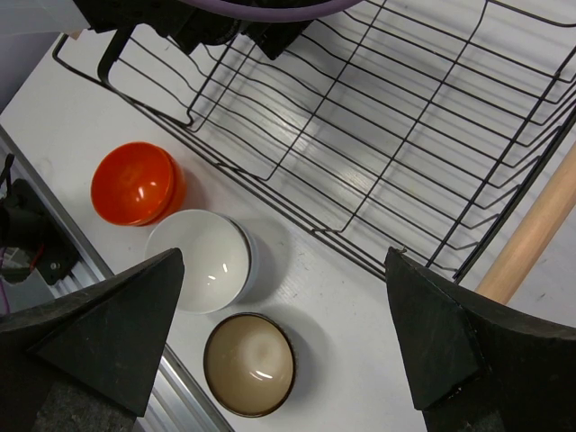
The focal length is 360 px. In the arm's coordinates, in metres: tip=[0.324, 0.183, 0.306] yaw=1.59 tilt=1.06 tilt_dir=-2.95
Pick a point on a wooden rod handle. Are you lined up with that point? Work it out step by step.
Wooden rod handle: at (554, 202)
Going straight down, the gripper lands at: (364, 267)
Gap right in the image ≈ 0.136 m
Gap up in the image ≈ 0.034 m
Image right, in the arm's axes = (cos(yaw), sin(yaw)) = (cos(1.59), sin(1.59)) = (-0.019, 1.000)
Image up, in the arm's axes = (-sin(yaw), cos(yaw)) = (-1.000, -0.019)
Move = gap right × image right + gap up × image up = 0.136 × (-0.019, 1.000) + 0.034 × (-1.000, -0.019) = (-0.037, 0.135) m
Target = tip + move = (0.324, 0.183) + (-0.037, 0.135) = (0.287, 0.318) m
Distance to move = √((-0.037)² + 0.135²) = 0.140 m
Lined up (within 0.02 m)? 0.140 ≥ 0.02, so no
